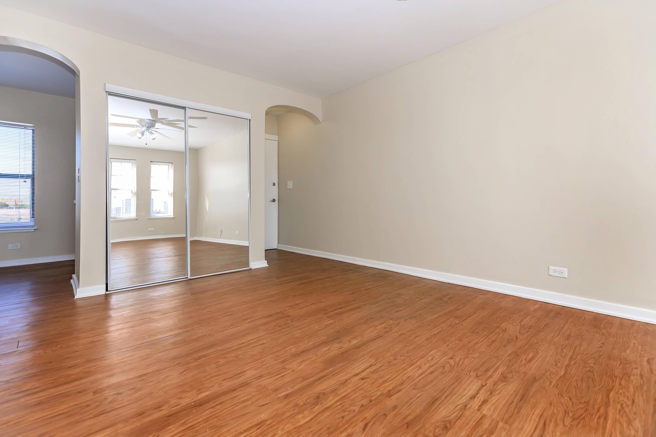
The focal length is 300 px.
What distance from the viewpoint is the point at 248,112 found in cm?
436

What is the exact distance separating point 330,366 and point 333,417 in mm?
429

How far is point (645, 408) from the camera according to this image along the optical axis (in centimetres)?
140

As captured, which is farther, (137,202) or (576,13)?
(137,202)

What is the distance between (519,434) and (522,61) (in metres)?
3.29

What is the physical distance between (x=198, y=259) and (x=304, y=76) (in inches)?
117

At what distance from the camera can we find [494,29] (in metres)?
3.22

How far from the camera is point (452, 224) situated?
143 inches

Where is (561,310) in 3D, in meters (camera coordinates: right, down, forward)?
(2.11, 0.83, 2.73)

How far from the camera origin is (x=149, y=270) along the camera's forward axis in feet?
11.8

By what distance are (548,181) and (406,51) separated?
7.16 feet

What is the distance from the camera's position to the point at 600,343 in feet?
6.84

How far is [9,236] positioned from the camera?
4.62 m

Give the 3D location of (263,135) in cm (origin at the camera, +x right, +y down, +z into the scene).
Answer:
(-97, -124, 450)

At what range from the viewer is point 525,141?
9.98 feet

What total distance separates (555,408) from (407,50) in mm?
3686

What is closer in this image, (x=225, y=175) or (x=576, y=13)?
(x=576, y=13)

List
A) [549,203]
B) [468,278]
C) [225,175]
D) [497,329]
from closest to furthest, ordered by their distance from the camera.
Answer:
[497,329]
[549,203]
[468,278]
[225,175]

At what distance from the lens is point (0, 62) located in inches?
147

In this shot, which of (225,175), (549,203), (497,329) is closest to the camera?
(497,329)

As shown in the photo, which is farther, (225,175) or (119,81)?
(225,175)

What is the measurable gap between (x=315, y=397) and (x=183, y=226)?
3035 mm

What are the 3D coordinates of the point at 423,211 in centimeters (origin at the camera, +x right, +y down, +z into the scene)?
(125, -9, 391)
